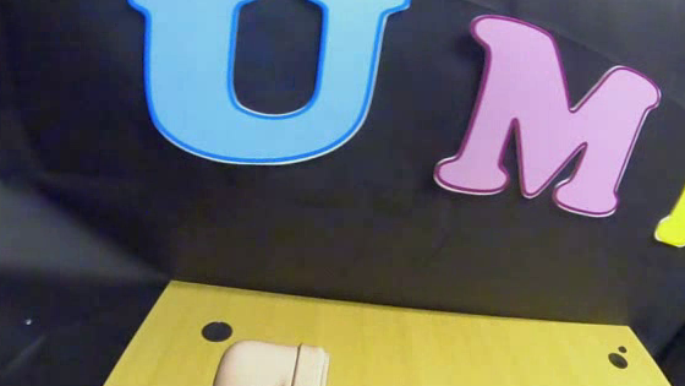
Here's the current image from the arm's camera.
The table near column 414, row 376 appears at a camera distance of 0.562 metres.
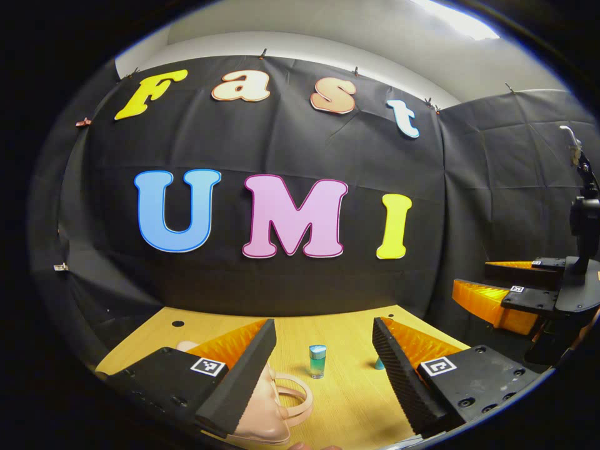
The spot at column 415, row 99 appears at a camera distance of 0.780 metres.
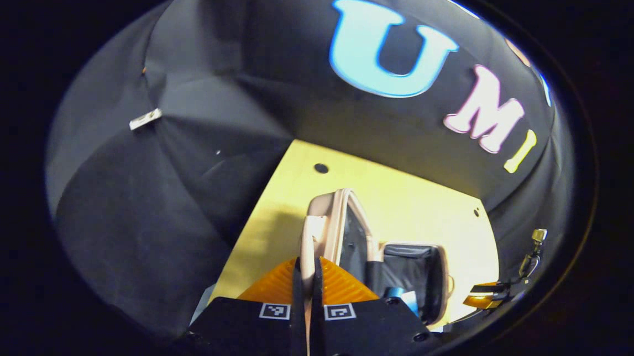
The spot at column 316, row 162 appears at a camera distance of 0.667 metres.
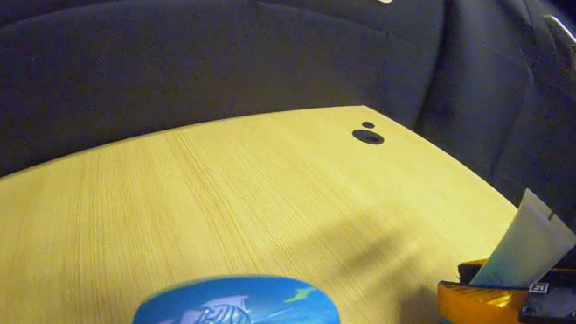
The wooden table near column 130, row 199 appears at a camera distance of 0.281 metres.
